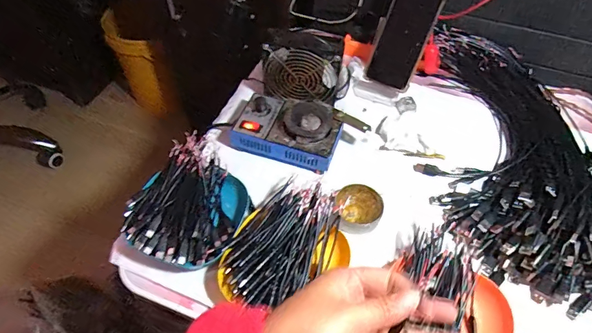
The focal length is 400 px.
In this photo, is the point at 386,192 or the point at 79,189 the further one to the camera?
the point at 79,189

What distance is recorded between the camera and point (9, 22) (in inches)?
44.32

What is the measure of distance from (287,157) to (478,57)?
1.301ft

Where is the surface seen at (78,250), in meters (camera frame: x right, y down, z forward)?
(-0.770, 0.296, 1.405)

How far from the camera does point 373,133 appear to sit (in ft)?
2.07

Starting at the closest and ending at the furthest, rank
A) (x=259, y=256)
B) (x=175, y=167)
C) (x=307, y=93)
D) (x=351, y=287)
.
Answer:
1. (x=351, y=287)
2. (x=259, y=256)
3. (x=175, y=167)
4. (x=307, y=93)

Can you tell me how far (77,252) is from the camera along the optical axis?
140.1 cm

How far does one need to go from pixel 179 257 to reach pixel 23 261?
1.17 meters

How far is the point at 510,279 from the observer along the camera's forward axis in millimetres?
482

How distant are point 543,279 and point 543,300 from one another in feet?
0.08

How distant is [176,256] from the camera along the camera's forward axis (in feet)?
1.53

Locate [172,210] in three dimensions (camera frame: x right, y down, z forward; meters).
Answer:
(-0.153, 0.055, 0.494)

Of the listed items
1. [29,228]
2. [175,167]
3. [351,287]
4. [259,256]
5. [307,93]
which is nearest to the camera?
[351,287]

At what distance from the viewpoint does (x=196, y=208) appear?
1.657 feet

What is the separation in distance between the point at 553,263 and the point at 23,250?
58.73 inches

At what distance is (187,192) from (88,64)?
111.2 centimetres

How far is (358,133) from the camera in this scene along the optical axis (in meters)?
0.63

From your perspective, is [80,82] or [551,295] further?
[80,82]

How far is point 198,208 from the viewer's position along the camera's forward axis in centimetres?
50.6

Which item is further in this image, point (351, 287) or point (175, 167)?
point (175, 167)

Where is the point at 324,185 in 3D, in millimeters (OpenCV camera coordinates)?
(36, 25, 514)

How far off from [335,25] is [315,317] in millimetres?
620

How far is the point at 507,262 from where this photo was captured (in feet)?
1.59
